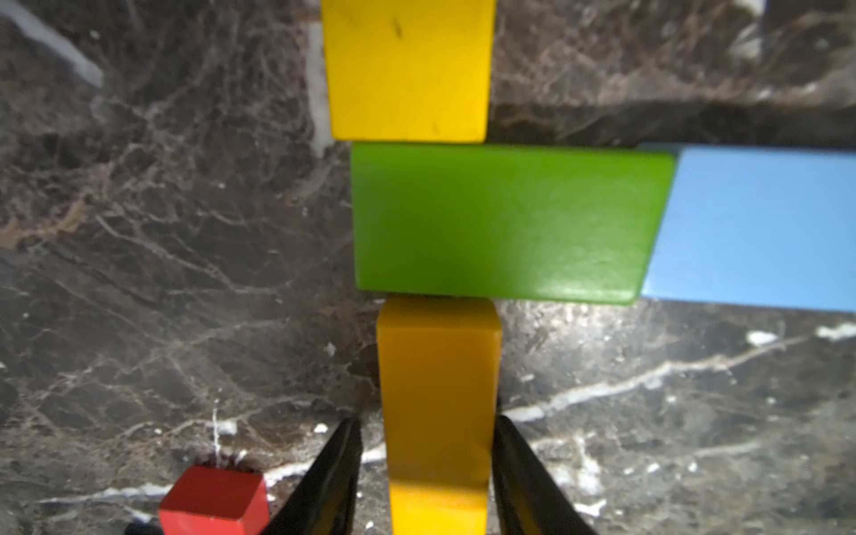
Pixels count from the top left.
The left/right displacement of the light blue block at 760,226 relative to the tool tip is 6 centimeters to the right.
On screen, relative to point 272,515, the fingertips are higher.
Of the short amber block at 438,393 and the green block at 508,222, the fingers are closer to the short amber block.
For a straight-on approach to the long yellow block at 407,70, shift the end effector 0 centimeters to the left and 9 centimeters up.
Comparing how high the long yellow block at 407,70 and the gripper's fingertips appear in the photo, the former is higher.
